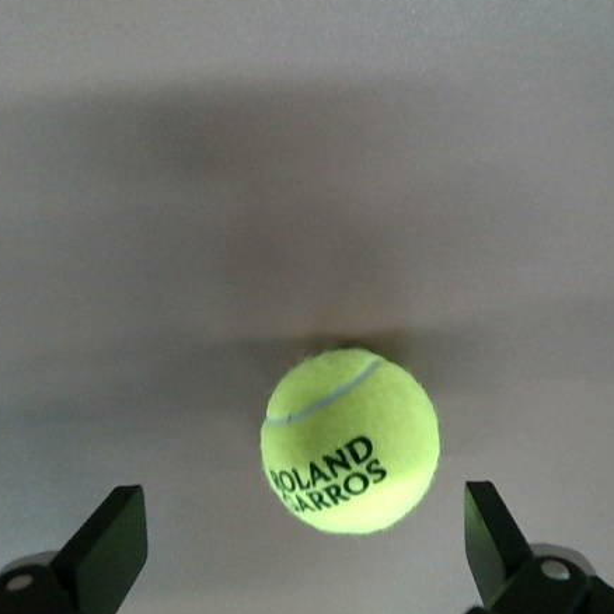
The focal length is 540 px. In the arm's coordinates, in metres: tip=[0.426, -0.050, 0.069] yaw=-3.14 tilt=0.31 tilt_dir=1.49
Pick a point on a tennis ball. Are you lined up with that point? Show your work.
Tennis ball: at (352, 443)
Going straight down, the gripper lands at: (308, 460)
Offset right in the image ≈ 0.015 m
Offset up in the image ≈ 0.005 m
Image right, in the arm's axes = (cos(yaw), sin(yaw)) = (cos(-3.14), sin(-3.14)) = (-1.000, -0.002)
Image up, in the arm's axes = (-sin(yaw), cos(yaw)) = (0.002, -1.000)
Move = offset right * image right + offset up * image up = 0.015 * (-1.000, -0.002) + 0.005 * (0.002, -1.000) = (-0.015, -0.005) m
Goal = tip + move = (0.426, -0.050) + (-0.015, -0.005) = (0.411, -0.055) m
Distance to move = sqrt((-0.015)^2 + (-0.005)^2) = 0.016 m
Lined up (within 0.02 m)? 0.016 < 0.02, so yes
